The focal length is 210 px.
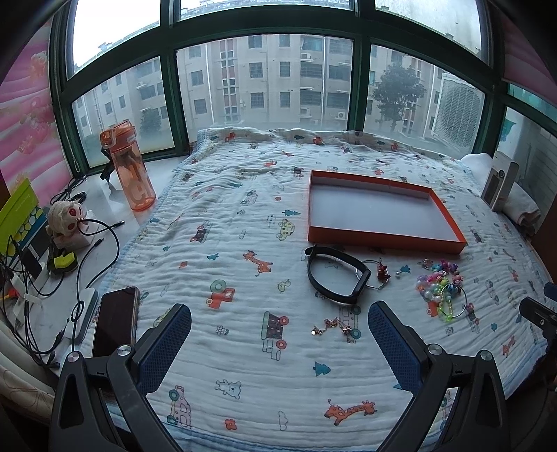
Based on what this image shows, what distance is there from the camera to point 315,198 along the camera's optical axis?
0.413 metres

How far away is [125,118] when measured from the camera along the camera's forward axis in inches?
22.80

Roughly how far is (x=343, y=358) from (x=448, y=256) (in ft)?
0.900

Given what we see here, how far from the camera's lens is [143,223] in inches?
15.63

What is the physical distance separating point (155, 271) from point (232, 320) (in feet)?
0.509

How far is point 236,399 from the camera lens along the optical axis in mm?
165

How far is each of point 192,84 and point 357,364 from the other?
83.2cm

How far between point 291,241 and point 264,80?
555 millimetres

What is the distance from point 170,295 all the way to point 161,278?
4.0cm

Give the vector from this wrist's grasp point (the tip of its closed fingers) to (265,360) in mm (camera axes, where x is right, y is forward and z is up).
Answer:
(-14, 70, -90)

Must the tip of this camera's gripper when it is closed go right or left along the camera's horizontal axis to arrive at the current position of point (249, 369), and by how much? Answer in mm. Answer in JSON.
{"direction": "left", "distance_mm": 30}

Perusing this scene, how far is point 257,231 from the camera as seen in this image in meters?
0.349

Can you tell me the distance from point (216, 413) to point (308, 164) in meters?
0.538

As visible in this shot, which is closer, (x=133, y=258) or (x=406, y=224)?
(x=133, y=258)

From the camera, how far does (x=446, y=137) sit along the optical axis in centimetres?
58.5

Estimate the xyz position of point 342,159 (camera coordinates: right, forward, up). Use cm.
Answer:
(17.9, 55.1, 23.2)

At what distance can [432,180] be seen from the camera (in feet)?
1.630

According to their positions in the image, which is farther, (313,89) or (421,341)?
(313,89)

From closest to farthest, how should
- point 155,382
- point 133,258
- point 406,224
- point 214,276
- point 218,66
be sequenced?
point 155,382
point 214,276
point 133,258
point 406,224
point 218,66

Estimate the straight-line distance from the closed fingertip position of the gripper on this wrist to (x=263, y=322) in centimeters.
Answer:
12.1

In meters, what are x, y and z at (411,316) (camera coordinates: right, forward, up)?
(0.171, 0.226, -0.096)

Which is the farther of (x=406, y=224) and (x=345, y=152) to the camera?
(x=345, y=152)

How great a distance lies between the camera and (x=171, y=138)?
661mm

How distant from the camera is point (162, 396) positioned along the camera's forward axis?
15.7 cm

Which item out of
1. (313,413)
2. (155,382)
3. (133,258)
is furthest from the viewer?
(133,258)

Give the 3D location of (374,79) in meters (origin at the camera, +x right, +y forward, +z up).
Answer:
(0.311, 0.492, 0.529)

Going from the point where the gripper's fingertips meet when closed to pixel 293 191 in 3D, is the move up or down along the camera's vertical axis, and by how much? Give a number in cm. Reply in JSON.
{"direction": "up", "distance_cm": 14.1}
